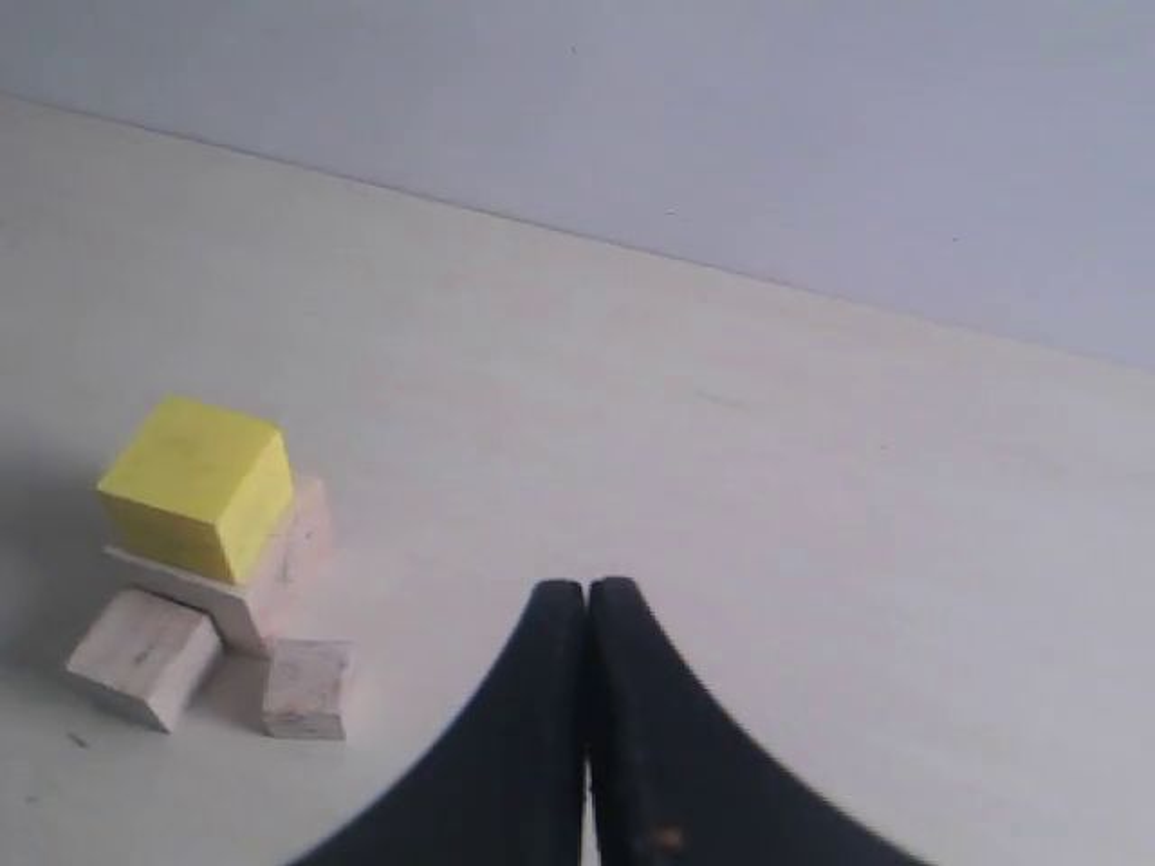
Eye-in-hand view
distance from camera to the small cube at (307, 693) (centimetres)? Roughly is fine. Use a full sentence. From where the picture was taken, the small cube at (307, 693) is about 45 centimetres away.
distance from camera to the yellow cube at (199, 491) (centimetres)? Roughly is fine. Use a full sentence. From where the picture was taken, the yellow cube at (199, 491) is about 41 centimetres away.
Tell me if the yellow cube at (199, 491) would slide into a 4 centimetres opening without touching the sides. no
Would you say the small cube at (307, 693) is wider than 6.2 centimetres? no
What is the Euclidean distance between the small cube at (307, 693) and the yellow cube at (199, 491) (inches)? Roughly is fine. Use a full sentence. The estimated distance from the yellow cube at (199, 491) to the small cube at (307, 693) is 5 inches.
